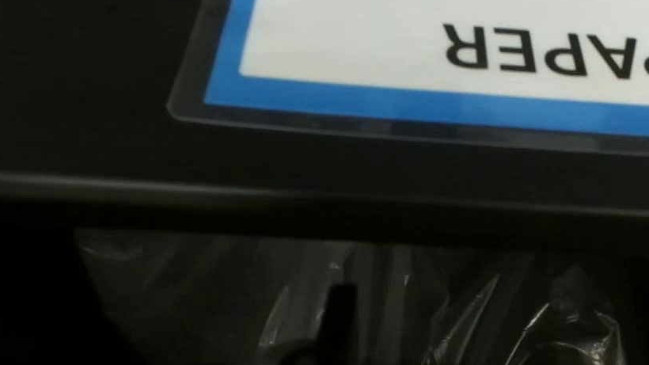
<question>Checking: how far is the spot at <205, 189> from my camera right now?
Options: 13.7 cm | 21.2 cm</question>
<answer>13.7 cm</answer>
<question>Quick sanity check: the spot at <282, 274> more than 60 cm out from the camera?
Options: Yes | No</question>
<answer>No</answer>
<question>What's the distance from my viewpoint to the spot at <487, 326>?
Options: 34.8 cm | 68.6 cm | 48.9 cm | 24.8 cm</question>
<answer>48.9 cm</answer>
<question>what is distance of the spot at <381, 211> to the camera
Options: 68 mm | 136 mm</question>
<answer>136 mm</answer>
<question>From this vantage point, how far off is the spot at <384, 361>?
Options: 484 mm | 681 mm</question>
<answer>484 mm</answer>
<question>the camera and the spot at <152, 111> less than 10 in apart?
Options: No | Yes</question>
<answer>Yes</answer>
